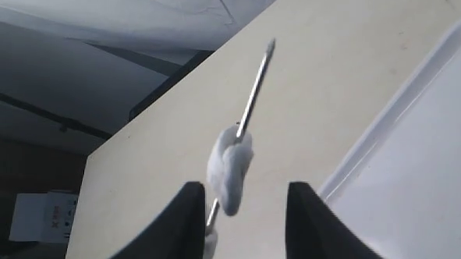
In the photo, the white tray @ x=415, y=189 is found to the right of the gripper.
The depth of the white tray is 33.3 centimeters.
